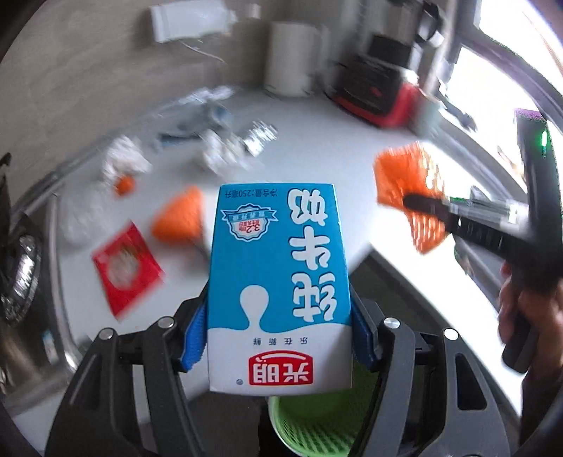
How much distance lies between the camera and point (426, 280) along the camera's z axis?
25.1cm

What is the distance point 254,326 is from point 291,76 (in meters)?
0.636

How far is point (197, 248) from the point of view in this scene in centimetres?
26.2

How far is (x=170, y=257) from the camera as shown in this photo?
0.251 metres

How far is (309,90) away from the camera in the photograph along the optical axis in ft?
1.836

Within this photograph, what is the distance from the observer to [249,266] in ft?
0.310

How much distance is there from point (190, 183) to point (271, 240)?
0.919ft

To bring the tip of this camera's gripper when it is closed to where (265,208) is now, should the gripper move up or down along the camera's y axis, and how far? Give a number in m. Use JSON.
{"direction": "up", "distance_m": 0.045}

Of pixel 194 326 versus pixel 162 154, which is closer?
pixel 194 326

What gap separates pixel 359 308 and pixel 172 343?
7.7 cm

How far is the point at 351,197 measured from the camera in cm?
33.3

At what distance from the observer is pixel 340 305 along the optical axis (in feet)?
0.287

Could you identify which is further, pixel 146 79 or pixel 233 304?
pixel 146 79

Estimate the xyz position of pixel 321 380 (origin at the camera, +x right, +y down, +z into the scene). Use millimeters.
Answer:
(18, 63, 73)

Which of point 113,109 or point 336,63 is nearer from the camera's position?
point 113,109

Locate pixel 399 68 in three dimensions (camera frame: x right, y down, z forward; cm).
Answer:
(31.4, -41.5, 37.6)

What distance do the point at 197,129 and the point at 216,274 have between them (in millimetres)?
408

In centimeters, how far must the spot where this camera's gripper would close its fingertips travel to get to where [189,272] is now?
15.4

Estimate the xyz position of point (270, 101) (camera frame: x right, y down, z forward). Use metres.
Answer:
(-0.019, -0.363, 0.544)

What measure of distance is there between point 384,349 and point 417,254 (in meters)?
0.272

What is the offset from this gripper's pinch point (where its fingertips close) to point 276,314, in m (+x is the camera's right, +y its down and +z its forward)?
(0.000, 0.001, -0.045)

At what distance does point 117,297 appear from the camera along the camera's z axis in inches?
8.16

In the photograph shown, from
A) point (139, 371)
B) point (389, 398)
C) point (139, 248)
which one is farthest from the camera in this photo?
point (139, 248)

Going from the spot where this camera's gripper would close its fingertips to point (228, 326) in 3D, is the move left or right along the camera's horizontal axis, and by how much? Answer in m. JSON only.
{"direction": "left", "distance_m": 0.020}

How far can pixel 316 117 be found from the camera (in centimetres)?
49.8

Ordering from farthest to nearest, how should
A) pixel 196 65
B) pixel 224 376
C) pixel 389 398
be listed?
pixel 196 65
pixel 224 376
pixel 389 398

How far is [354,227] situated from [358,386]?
0.421 metres
